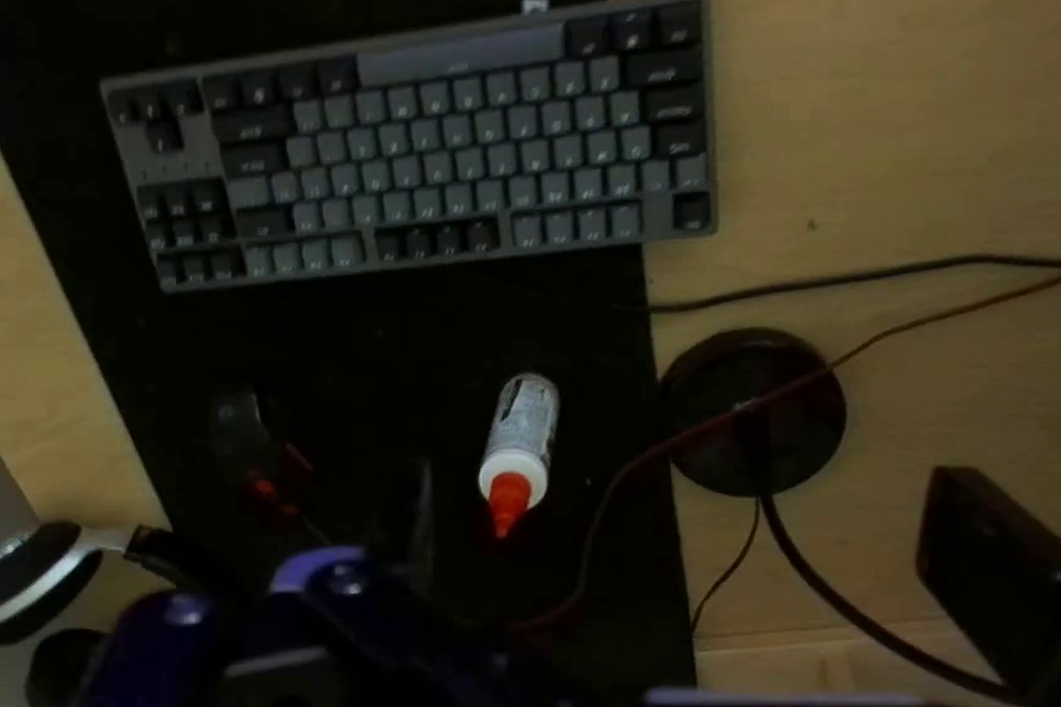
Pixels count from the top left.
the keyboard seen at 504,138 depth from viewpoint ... 0.529 m.
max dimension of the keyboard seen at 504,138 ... 0.360 m.
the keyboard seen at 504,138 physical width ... 0.136 m.
